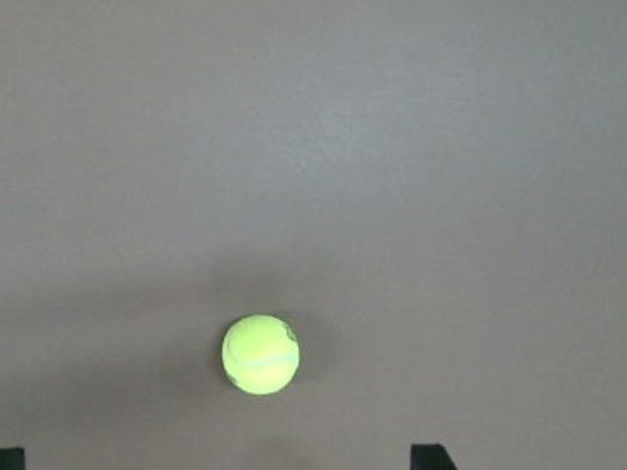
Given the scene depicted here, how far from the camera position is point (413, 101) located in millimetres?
599

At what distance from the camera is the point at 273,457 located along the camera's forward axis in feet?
1.993

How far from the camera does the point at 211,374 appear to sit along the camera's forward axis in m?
0.597

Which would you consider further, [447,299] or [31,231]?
[447,299]

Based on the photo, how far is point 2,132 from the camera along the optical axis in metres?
0.566

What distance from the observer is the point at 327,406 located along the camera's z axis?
609 mm

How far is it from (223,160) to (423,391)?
0.926 feet

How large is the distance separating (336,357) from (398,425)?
0.283ft

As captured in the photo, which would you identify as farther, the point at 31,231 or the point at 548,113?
the point at 548,113

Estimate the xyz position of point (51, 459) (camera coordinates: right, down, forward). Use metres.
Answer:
(-0.242, 0.207, 0.587)

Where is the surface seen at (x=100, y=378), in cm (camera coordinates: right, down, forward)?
(-19.6, 13.1, 58.7)

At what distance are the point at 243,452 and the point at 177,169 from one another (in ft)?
0.879

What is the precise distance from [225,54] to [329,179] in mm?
147

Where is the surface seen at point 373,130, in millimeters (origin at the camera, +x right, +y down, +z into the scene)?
(53, -95, 597)

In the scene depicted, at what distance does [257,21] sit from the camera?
1.907 ft

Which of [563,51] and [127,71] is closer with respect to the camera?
[127,71]

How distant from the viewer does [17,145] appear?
1.862 ft

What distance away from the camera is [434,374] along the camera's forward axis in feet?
2.024

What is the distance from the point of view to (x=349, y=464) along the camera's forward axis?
614 millimetres

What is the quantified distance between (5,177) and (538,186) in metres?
0.486

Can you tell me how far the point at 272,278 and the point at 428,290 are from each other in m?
0.145
